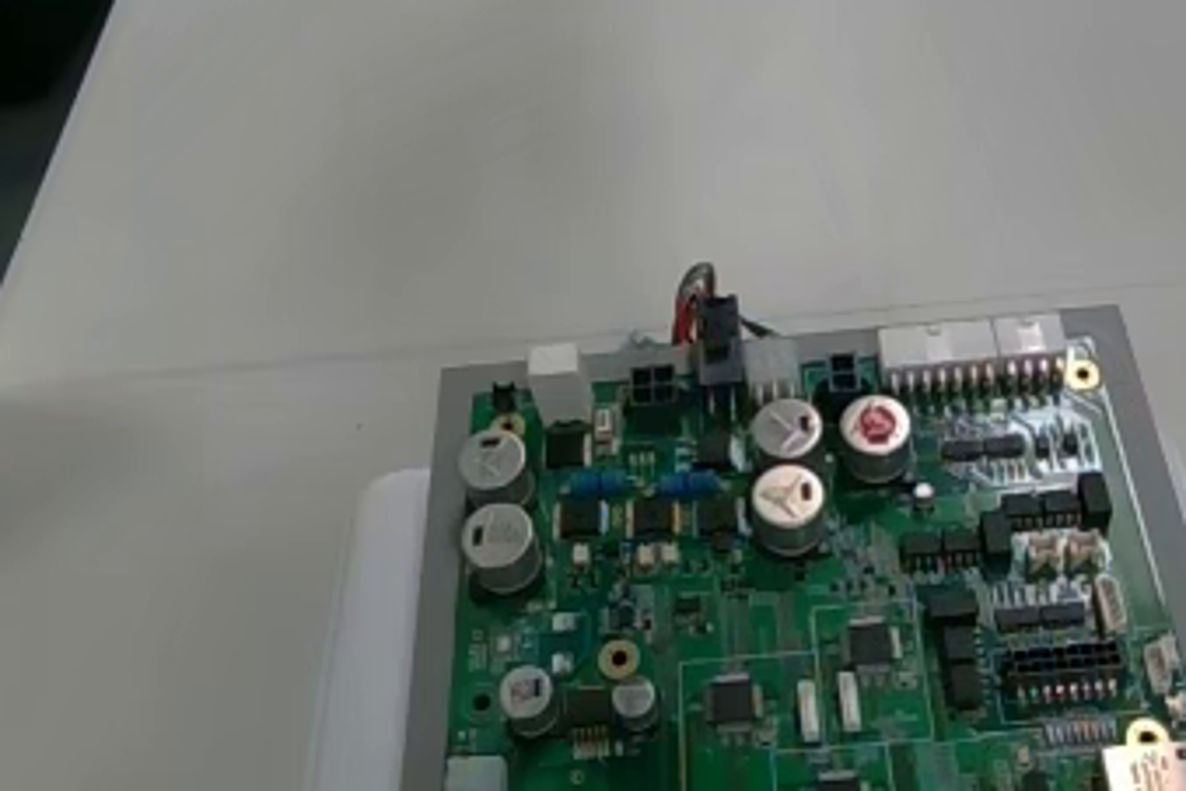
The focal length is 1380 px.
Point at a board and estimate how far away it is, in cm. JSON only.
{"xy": [827, 642], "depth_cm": 32.5}
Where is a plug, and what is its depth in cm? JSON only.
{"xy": [715, 334], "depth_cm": 36.8}
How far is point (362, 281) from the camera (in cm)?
60.9
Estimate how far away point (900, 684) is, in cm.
31.7
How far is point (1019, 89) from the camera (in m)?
0.66
